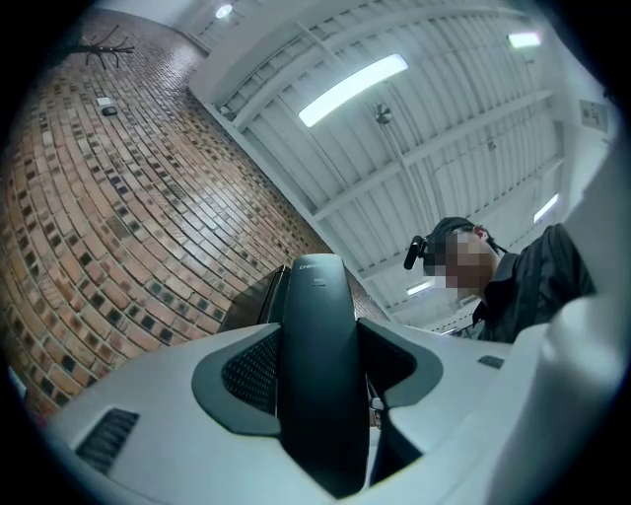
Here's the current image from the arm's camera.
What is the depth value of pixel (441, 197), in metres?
Pixel (441, 197) sits about 1.872m away.

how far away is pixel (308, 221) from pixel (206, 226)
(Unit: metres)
1.246m

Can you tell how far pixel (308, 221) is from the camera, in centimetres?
I'd say 180.2cm.

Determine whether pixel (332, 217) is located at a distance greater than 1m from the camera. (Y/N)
Y

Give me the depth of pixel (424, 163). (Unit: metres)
The depth is 1.614m.

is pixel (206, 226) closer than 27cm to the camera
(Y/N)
N

